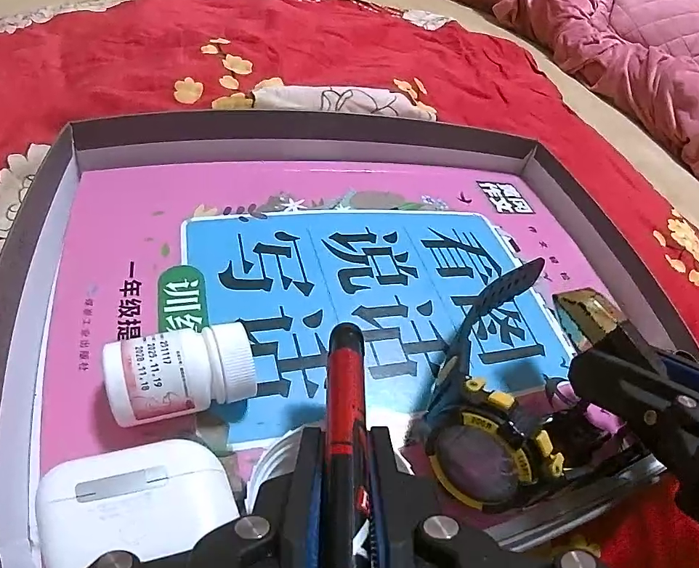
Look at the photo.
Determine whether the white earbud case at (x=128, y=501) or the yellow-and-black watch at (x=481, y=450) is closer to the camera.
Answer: the white earbud case
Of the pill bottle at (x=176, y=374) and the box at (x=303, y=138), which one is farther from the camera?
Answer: the box
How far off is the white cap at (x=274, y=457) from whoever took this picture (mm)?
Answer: 118 mm
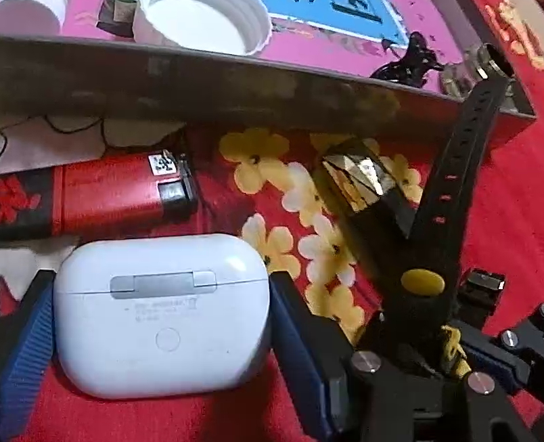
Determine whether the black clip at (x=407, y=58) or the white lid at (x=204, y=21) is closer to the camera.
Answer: the white lid
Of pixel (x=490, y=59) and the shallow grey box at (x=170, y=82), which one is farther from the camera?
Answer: pixel (x=490, y=59)
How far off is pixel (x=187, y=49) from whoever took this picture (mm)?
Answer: 104 mm
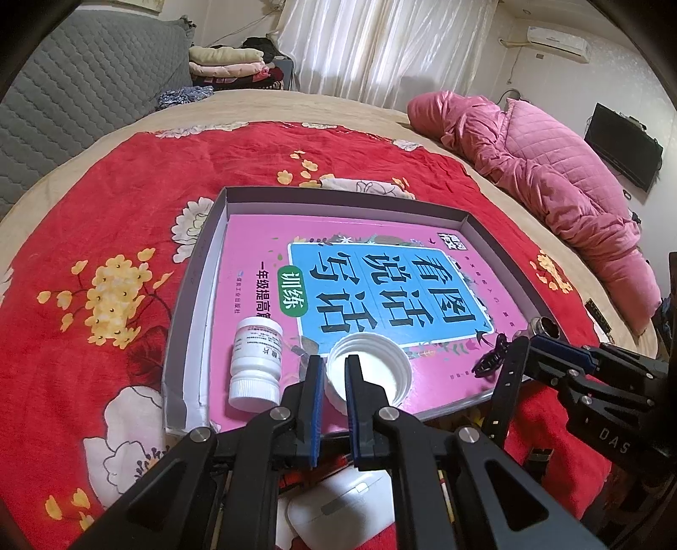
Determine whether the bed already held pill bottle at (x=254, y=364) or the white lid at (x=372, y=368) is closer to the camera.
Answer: the bed already held pill bottle
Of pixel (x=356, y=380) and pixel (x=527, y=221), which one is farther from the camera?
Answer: pixel (x=527, y=221)
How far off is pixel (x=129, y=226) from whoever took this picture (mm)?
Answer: 194 mm
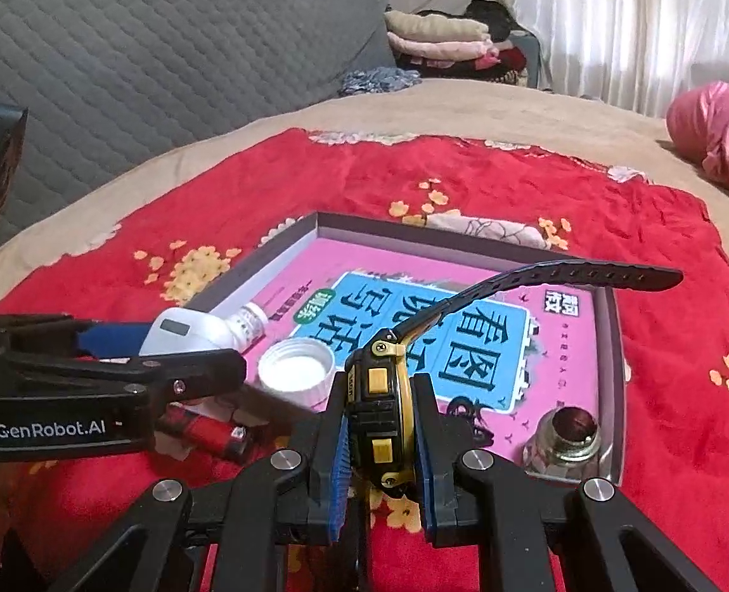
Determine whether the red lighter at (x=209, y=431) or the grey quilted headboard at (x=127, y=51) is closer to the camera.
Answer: the red lighter
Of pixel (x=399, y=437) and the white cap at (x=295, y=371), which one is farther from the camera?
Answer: the white cap at (x=295, y=371)
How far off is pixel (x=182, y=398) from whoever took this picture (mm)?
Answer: 133 mm
